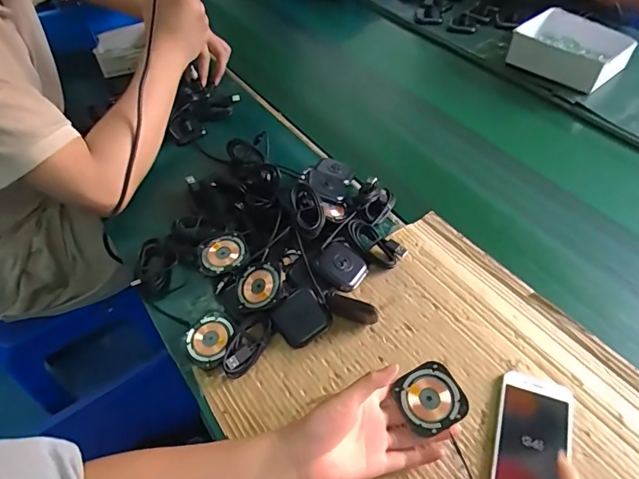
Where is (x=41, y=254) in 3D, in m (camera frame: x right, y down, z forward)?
(-0.459, 0.024, 0.731)

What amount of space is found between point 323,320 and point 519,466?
0.767 feet

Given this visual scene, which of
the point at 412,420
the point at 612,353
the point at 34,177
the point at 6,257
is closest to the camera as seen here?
the point at 412,420

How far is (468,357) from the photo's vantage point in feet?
1.593

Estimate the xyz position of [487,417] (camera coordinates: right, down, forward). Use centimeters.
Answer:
(16.7, 17.7, 44.4)

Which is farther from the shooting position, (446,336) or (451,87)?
(451,87)

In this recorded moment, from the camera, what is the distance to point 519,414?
44.0 centimetres

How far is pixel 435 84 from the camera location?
2.950ft

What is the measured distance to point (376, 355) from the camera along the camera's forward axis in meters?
0.490

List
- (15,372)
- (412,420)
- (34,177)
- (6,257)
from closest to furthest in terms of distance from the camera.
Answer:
(412,420), (34,177), (6,257), (15,372)

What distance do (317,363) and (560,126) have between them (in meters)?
0.629

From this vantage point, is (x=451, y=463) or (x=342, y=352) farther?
(x=342, y=352)

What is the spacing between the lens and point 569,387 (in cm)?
45.7

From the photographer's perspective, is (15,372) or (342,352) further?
(15,372)

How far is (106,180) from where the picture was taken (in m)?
0.592

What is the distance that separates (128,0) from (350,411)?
871 mm

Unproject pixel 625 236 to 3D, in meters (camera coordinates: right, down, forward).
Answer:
(0.400, -0.004, 0.585)

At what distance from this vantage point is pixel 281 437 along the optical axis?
38.7 centimetres

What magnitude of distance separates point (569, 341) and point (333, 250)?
285 mm

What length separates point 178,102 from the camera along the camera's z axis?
78.6cm

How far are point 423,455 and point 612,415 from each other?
193mm

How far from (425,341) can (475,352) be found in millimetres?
54

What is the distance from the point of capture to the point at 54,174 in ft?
1.821
